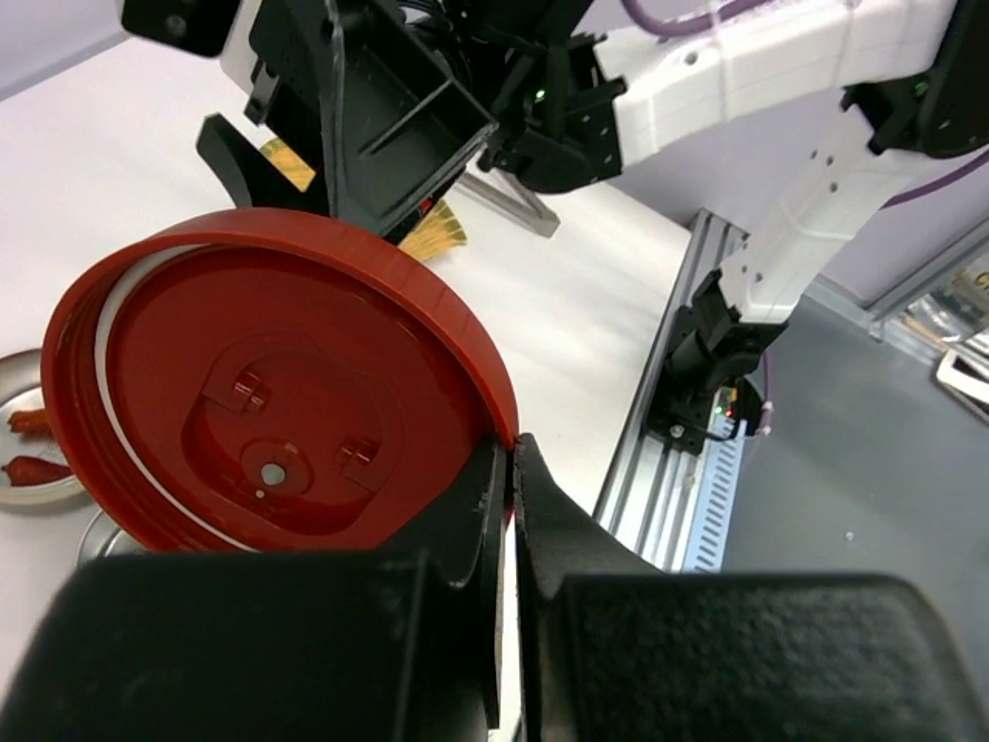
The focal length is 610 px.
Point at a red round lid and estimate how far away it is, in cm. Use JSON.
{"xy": [266, 382], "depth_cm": 14.9}
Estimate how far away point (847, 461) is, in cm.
70.9
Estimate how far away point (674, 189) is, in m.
0.885
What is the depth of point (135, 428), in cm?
16.0
